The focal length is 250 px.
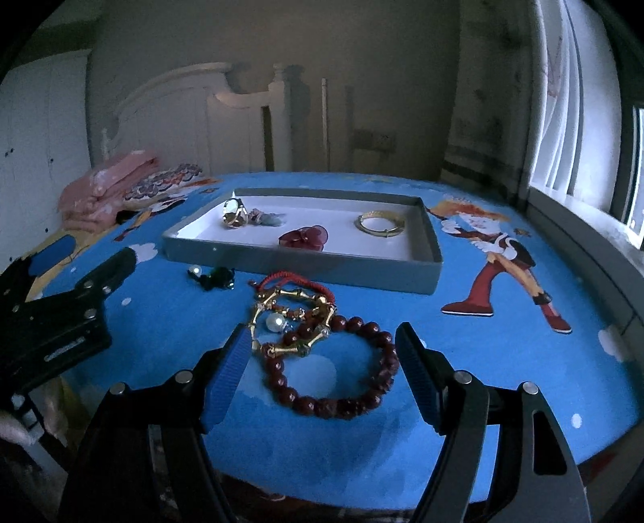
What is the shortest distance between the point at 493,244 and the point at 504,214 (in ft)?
0.58

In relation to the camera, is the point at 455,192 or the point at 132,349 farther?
the point at 455,192

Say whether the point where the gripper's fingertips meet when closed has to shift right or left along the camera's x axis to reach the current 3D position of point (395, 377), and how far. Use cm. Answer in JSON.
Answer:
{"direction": "right", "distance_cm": 4.3}

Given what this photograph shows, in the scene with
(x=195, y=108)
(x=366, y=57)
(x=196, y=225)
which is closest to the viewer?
(x=196, y=225)

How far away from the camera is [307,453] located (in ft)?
0.33

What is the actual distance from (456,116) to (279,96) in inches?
27.01

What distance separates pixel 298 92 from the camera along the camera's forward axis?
0.87 metres

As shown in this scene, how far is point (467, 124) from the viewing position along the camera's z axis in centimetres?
56.4

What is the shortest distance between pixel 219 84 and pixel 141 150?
59.8 centimetres

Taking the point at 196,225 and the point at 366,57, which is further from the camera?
the point at 366,57

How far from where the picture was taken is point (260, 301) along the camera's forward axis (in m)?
0.19

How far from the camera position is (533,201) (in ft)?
1.20

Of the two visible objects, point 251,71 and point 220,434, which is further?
point 251,71

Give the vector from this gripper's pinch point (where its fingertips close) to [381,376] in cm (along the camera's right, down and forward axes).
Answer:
(3.2, 2.7, 0.1)

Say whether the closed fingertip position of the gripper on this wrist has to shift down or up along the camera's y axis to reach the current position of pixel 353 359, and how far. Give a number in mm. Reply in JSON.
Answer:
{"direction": "down", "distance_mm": 24}

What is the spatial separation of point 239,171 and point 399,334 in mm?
1181

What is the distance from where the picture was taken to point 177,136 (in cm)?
102.5

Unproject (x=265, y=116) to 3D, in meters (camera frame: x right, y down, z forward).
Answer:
(-0.254, -0.655, 0.925)

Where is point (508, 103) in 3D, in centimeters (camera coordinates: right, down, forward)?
(50.8, -44.8, 42.7)

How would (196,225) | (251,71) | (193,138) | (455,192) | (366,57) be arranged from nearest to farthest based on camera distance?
(196,225) < (455,192) < (366,57) < (251,71) < (193,138)

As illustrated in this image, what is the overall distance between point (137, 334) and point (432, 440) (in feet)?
0.76

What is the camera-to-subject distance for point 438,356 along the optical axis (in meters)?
0.08

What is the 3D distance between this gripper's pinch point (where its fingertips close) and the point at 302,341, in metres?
0.04

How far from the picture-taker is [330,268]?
0.689 ft

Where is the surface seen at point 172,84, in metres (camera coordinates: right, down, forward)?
(-0.803, -0.961, 0.862)

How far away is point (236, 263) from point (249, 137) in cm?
98.5

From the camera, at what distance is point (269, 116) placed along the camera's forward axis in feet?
3.01
